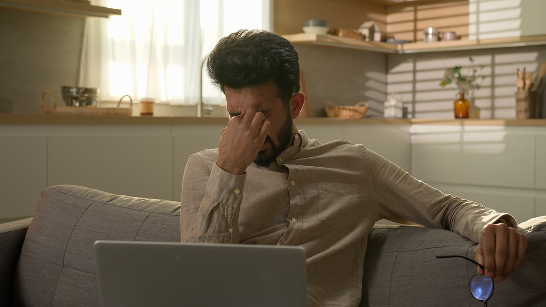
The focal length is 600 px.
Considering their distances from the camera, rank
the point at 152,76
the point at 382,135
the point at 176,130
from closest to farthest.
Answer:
the point at 176,130 → the point at 152,76 → the point at 382,135

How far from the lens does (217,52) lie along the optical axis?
5.47 feet

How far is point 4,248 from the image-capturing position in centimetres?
193

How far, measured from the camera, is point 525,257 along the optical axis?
1290mm

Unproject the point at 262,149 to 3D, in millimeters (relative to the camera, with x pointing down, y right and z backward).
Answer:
(-12, -30, -1635)

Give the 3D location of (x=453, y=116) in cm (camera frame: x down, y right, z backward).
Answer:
(-34, 169, -565)

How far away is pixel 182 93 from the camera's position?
4316 millimetres

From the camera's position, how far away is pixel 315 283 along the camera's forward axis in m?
1.47

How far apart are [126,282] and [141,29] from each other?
3267 millimetres

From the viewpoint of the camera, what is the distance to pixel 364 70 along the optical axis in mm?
5699

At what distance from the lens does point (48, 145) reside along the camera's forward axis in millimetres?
2951

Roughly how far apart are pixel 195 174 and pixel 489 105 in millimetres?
4419

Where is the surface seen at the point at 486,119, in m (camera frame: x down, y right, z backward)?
(-0.26, 1.67, -4.70)

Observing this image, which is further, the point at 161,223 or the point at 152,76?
the point at 152,76

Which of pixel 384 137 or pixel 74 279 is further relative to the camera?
pixel 384 137

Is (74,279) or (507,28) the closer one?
(74,279)

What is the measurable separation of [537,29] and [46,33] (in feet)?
12.0

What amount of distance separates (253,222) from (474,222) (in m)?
0.54

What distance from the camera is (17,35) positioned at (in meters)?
3.57

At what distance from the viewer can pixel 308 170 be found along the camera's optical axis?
164cm

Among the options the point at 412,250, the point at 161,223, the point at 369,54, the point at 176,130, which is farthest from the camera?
the point at 369,54

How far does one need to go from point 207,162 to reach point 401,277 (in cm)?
59

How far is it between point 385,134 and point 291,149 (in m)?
3.34
